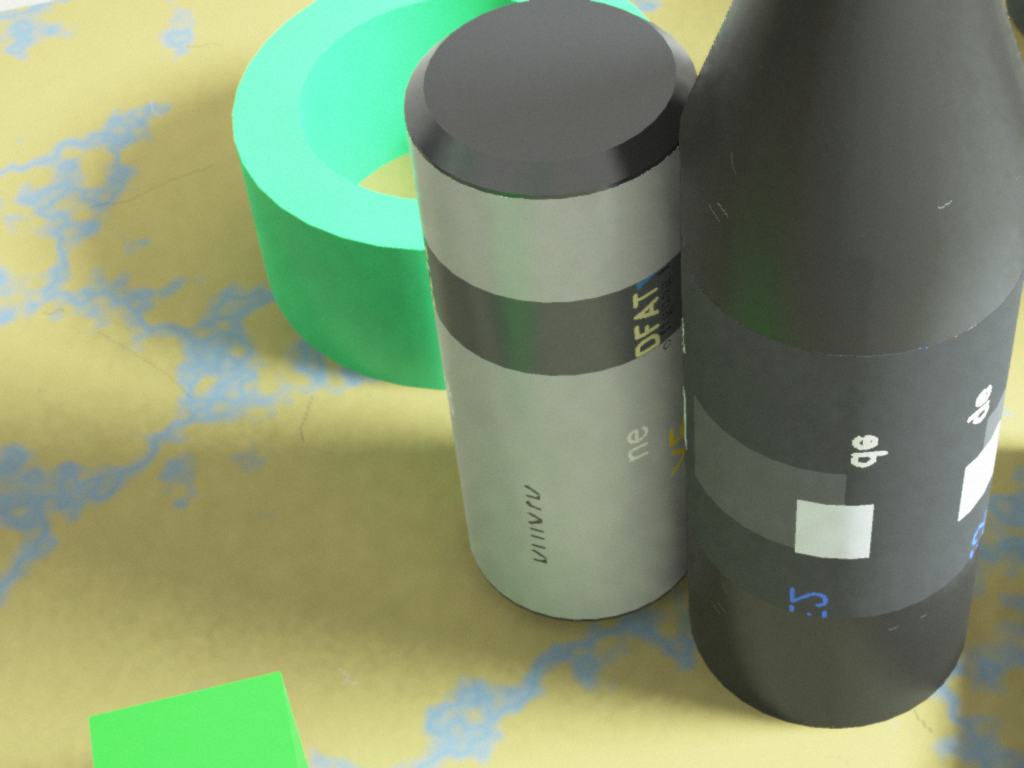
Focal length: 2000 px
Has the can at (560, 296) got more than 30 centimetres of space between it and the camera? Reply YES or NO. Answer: YES
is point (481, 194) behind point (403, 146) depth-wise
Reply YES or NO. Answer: NO
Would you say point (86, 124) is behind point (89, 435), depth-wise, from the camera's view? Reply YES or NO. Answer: YES
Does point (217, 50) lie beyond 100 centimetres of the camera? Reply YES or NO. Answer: NO
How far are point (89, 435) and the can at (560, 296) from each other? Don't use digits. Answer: Seventeen centimetres
